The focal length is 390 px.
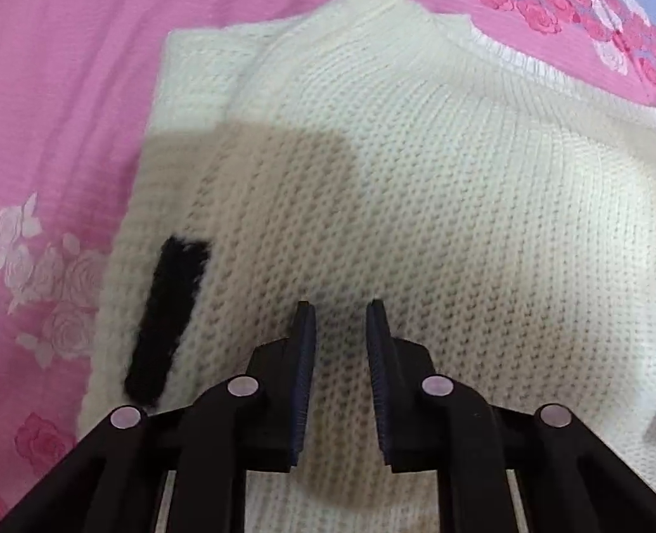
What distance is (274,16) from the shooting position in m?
0.173

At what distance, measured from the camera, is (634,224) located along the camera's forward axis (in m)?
0.143

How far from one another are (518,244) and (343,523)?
0.370ft

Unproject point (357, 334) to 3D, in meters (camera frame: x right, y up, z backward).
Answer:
(0.009, -0.021, -0.119)

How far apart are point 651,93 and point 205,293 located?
0.337 meters

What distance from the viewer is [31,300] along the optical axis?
0.449 ft

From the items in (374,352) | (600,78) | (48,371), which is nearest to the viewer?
(374,352)

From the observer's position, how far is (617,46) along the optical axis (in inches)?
8.31

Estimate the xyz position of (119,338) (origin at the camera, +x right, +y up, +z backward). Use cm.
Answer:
(-7.1, -2.7, -12.0)

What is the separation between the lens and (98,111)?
0.155 metres

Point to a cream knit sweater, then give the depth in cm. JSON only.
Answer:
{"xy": [466, 179], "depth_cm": 13.3}

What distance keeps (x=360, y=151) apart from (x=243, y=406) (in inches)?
3.68

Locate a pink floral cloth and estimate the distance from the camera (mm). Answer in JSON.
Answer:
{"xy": [24, 83], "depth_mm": 152}

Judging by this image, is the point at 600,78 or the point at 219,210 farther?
the point at 600,78

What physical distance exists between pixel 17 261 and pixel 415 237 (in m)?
0.173

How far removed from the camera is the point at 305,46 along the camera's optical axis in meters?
0.144

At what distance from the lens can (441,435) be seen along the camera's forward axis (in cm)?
7.1

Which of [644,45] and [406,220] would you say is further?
[644,45]

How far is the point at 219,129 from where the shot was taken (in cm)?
13.2
